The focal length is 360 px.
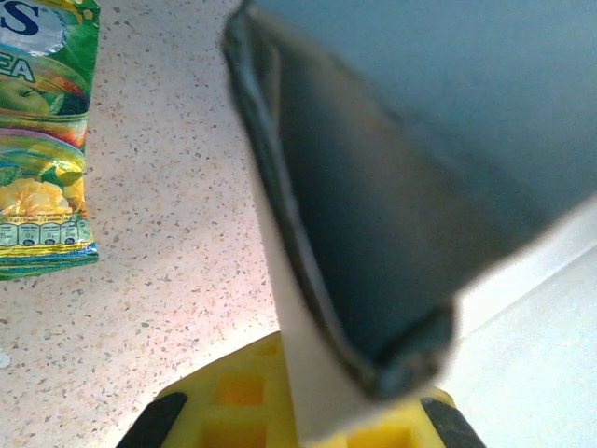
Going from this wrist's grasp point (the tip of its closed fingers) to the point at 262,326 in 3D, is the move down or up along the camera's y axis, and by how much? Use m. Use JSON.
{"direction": "down", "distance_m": 0.049}

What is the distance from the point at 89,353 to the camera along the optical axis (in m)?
0.212

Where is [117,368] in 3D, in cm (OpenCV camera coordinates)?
(-11.2, 8.9, 22.2)

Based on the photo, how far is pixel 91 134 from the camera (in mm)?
222

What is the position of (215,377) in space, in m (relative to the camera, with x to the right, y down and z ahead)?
(-0.016, 0.029, 0.069)

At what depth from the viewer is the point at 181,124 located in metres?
0.261

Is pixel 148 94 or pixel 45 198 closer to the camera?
pixel 45 198

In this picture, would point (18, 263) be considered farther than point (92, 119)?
No

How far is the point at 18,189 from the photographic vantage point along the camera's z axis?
16.4cm

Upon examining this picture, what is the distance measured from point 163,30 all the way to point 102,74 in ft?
0.194

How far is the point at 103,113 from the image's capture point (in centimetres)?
22.7

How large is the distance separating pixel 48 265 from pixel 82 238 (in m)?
0.022

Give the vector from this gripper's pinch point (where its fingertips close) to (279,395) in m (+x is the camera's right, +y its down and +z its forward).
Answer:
(-0.005, -0.003, -0.028)

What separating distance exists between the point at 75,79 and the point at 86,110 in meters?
0.016

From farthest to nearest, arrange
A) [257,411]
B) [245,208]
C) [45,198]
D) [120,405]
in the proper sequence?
[245,208]
[120,405]
[45,198]
[257,411]

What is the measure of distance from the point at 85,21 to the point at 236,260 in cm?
17.9

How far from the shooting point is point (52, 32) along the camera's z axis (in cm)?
18.4

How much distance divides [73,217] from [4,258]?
1.37 inches

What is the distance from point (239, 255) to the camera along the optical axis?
0.938ft

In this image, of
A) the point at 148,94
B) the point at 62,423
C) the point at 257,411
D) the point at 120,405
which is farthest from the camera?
the point at 148,94

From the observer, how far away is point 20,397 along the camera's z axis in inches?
7.49

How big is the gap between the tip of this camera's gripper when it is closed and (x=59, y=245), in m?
0.153

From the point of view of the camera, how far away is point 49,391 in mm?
199

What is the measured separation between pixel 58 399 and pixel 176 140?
0.570 feet

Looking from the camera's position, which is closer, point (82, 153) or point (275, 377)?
point (275, 377)

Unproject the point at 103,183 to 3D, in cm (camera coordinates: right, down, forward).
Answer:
(-12.1, -2.5, 22.4)

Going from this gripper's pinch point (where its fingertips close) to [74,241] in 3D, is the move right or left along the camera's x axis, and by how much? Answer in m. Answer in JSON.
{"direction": "left", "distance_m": 0.117}
